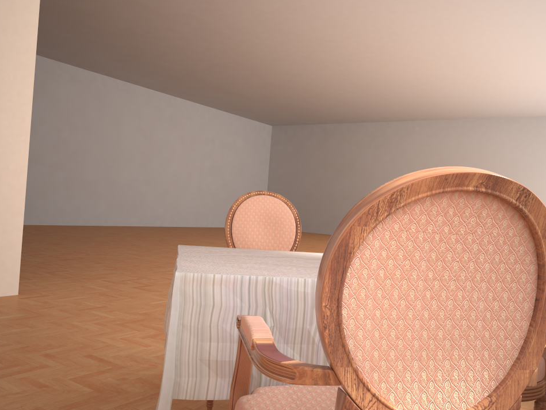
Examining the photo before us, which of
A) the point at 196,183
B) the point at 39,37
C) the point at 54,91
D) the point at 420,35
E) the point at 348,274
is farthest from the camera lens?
the point at 196,183

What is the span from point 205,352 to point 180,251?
0.56m

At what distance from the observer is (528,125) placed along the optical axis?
581 inches

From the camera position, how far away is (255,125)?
19117mm

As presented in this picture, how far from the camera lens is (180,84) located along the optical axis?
45.8ft

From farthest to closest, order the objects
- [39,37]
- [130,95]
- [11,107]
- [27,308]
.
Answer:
[130,95] > [39,37] > [11,107] > [27,308]

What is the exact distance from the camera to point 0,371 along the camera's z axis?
7.81ft

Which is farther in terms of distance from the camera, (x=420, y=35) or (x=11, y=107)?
(x=420, y=35)

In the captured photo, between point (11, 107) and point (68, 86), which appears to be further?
point (68, 86)

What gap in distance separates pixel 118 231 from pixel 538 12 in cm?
948

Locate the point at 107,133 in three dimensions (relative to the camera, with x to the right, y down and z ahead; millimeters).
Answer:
(-4458, -1912, 13780)

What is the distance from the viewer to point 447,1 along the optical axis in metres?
7.37

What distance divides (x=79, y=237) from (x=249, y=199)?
8059mm

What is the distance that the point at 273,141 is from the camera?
19.9 meters

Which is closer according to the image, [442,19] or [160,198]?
[442,19]

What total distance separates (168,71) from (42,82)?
296cm

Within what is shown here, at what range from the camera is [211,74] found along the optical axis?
41.5ft

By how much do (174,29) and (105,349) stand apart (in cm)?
788

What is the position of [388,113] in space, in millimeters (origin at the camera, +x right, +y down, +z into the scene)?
(3583, -2839, 15854)

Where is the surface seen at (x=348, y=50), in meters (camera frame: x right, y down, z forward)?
(1.48, -3.01, 9.98)

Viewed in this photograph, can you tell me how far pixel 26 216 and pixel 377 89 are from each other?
9.05 m

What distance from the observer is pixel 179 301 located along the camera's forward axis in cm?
123

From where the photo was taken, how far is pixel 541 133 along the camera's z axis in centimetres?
1454
